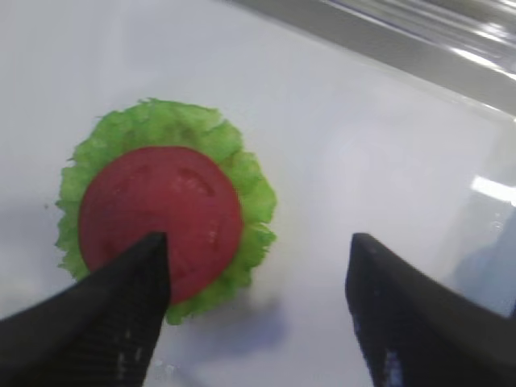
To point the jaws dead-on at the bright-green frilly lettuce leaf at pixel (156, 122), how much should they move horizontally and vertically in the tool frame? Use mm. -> It needs 53 mm to the left and 21 mm up.
